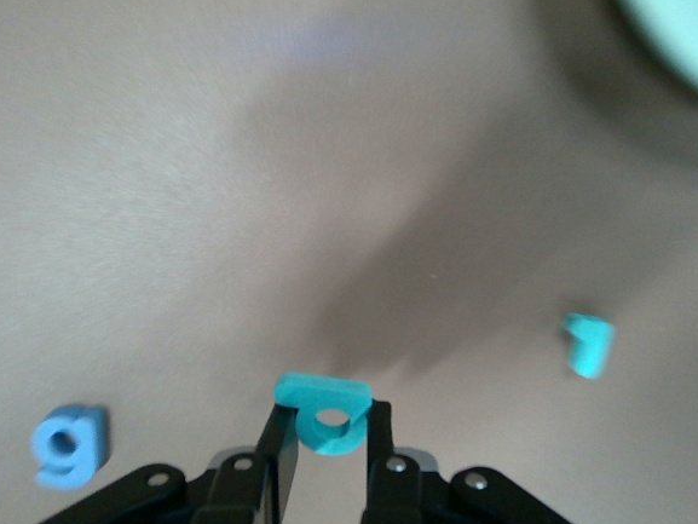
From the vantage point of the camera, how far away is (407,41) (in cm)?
16.2

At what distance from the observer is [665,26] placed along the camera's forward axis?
0.146 metres

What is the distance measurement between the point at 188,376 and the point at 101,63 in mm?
119

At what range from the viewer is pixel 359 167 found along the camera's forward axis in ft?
0.567

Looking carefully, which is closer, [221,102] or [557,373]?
[221,102]

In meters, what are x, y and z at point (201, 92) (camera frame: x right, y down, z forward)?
(-0.051, -0.059, 0.163)

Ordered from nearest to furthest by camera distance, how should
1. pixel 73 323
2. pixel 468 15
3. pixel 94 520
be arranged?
pixel 94 520, pixel 468 15, pixel 73 323

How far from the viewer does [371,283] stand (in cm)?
18.5

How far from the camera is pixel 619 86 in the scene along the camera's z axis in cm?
16.8

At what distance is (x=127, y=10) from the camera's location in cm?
15.6

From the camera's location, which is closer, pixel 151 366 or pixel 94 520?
pixel 94 520

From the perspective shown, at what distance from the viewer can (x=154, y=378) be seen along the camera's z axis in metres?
0.190

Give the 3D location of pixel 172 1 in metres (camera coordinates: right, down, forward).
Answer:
(-0.059, -0.086, 0.156)

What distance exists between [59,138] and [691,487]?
31.3cm

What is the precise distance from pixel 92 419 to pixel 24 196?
88 millimetres

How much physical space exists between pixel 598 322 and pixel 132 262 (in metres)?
0.185

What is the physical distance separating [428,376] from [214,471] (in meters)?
0.100

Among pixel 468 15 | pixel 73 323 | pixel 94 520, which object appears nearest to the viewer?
pixel 94 520

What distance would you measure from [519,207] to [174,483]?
147 mm

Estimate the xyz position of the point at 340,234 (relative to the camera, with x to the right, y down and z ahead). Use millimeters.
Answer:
(-3, -11, 179)

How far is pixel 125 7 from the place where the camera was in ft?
0.510

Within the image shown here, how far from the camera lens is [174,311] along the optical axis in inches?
7.22
